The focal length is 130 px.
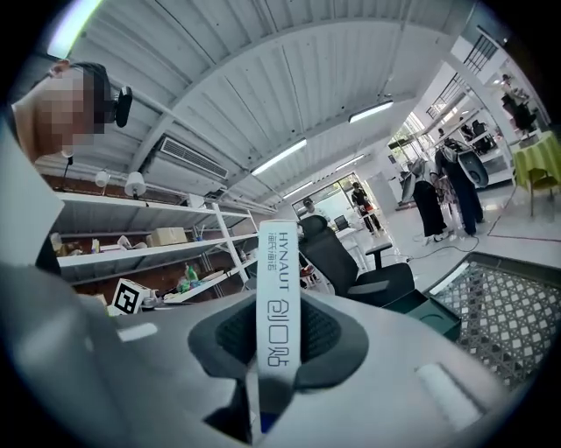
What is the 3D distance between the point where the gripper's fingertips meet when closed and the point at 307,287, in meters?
2.671

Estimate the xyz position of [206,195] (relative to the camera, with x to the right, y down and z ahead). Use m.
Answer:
(-1.519, -0.590, 2.475)

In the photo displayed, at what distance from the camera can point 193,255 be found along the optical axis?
5.404 feet

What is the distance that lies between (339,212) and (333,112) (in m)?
3.722

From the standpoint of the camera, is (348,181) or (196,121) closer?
(196,121)

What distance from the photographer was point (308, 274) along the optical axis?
7.239 feet

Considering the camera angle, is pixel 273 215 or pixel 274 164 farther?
pixel 273 215

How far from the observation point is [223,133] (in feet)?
5.494

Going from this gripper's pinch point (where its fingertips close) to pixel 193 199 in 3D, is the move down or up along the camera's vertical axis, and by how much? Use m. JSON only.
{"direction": "up", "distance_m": 0.384}

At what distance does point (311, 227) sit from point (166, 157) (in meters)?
1.921

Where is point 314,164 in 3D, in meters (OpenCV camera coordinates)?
(1.090, -1.962, 4.015)

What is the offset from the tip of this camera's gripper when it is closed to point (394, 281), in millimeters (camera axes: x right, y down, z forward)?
(820, 354, 620)

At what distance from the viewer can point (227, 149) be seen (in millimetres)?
2013

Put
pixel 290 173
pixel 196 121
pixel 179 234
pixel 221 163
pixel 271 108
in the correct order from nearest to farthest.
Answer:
pixel 179 234 → pixel 196 121 → pixel 271 108 → pixel 221 163 → pixel 290 173

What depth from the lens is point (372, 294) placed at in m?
0.538

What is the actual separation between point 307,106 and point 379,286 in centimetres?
262.0

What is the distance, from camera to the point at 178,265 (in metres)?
1.439

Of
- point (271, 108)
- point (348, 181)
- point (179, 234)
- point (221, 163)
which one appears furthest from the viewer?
point (348, 181)

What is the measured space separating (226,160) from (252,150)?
54.0 centimetres

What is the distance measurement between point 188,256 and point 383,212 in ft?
20.333

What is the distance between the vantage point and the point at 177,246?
98.9 centimetres

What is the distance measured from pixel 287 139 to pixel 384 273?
275.3 centimetres

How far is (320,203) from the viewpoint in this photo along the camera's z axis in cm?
529.1

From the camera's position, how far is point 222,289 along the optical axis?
6.200 feet

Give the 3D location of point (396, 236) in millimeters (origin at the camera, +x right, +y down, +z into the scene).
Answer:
(2554, 274, 2366)

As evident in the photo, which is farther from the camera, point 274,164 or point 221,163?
point 274,164

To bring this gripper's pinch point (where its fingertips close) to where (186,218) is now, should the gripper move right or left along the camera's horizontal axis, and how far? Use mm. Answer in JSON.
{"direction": "left", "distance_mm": 1172}
